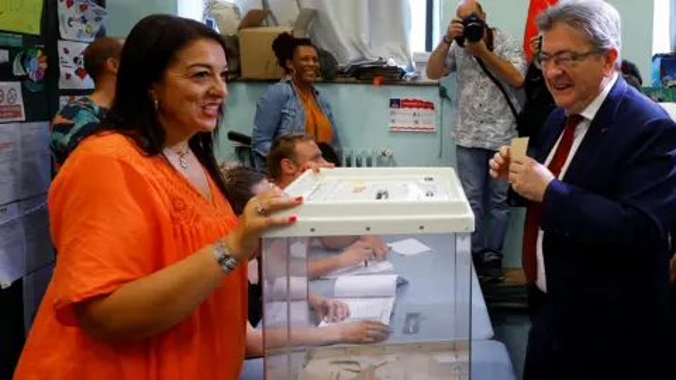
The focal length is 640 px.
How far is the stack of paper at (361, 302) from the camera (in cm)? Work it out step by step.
Edges: (333, 293), (395, 293)
Real size ~ 13.7 cm
Apparent size = 395 - 333 = 62 px
Depth = focal length * real size / apparent size = 640 * 13.7 / 62 = 141.4 cm
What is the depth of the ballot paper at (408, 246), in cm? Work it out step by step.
Edges: (387, 244), (431, 250)
Real size ~ 8.2 cm
Apparent size = sqrt((431 - 387)**2 + (250 - 244)**2) = 44 px
Depth = focal length * real size / apparent size = 640 * 8.2 / 44 = 119.3 cm
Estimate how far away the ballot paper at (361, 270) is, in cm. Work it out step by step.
Edges: (320, 276), (393, 268)
Real size ~ 15.6 cm
Apparent size = sqrt((393 - 320)**2 + (276 - 268)**2) = 73 px
Depth = focal length * real size / apparent size = 640 * 15.6 / 73 = 136.8 cm
